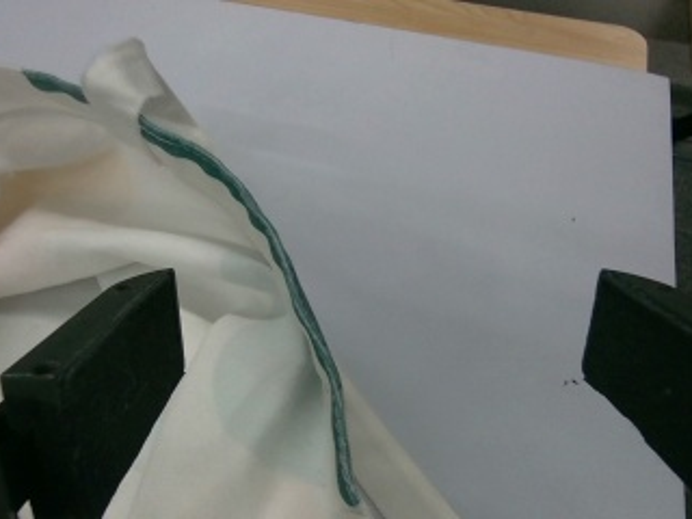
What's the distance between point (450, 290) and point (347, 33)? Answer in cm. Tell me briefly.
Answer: As the crow flies, point (450, 290) to point (347, 33) is 24.6 centimetres.
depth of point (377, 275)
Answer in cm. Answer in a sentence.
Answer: As far as I can tell, point (377, 275) is 25.3 centimetres from the camera.
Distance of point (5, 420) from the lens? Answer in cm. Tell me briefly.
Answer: The depth of point (5, 420) is 6.0 centimetres.
